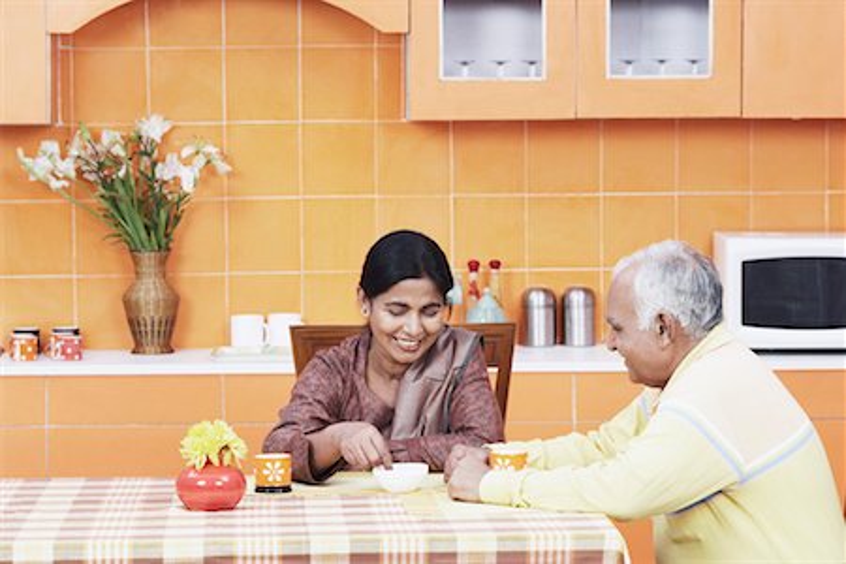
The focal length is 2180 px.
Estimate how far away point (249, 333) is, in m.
6.26
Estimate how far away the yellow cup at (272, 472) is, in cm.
353.7
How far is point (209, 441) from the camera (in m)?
3.33
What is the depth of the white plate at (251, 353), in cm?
610.9
